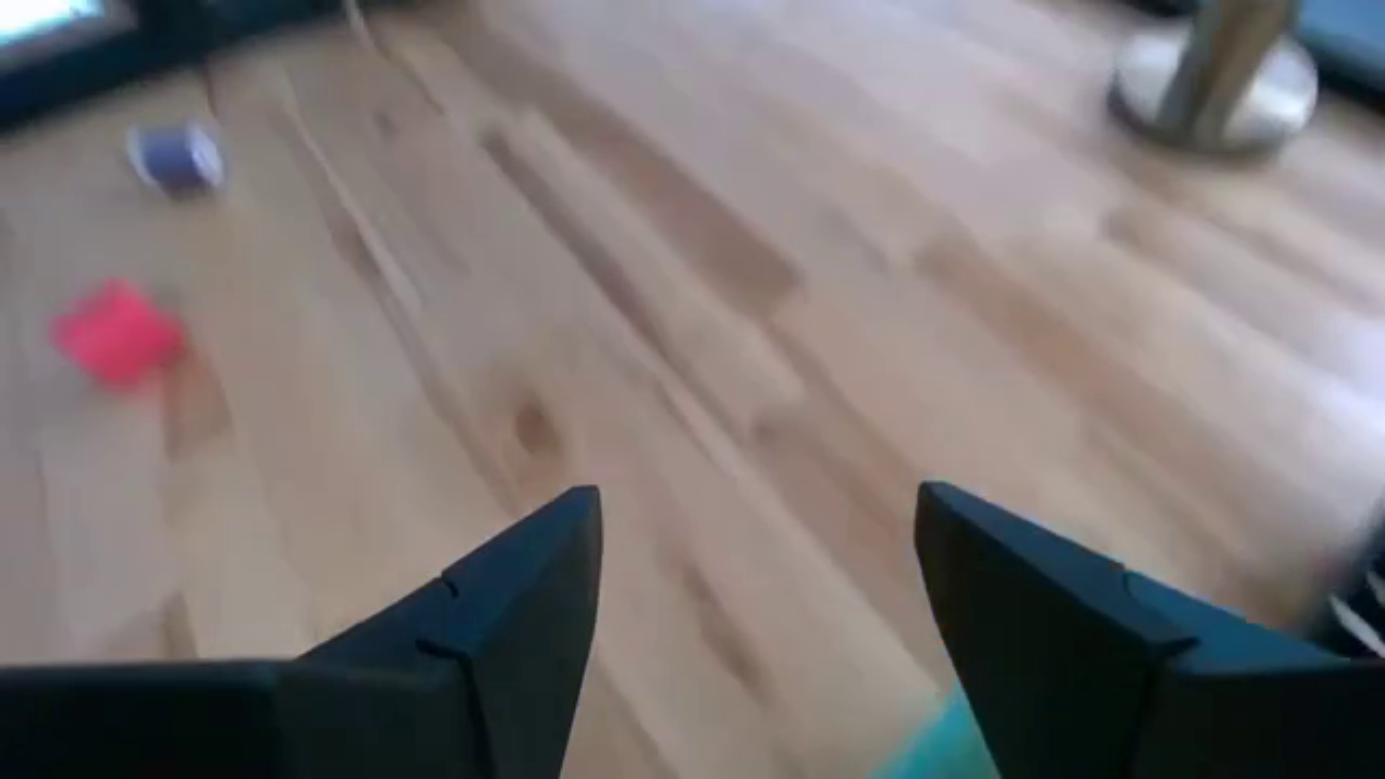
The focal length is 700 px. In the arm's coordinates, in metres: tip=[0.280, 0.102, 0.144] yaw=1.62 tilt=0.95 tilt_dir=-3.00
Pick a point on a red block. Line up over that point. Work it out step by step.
Red block: pixel (120, 336)
Going straight down, the gripper lands at: (797, 698)
Error right in the image ≈ -0.317 m
Error up in the image ≈ 0.164 m
Image right, in the arm's axes = (cos(yaw), sin(yaw)) = (cos(1.62), sin(1.62)) = (-0.049, 0.999)
Image up, in the arm's axes = (-sin(yaw), cos(yaw)) = (-0.999, -0.049)
Move = error right × image right + error up × image up = -0.317 × (-0.049, 0.999) + 0.164 × (-0.999, -0.049) = (-0.148, -0.325) m
Goal = tip + move = (0.280, 0.102) + (-0.148, -0.325) = (0.132, -0.223) m
Length of the move = √((-0.148)² + (-0.325)²) = 0.357 m
Lined up already (within 0.02 m)? 0.357 ≥ 0.02, so no
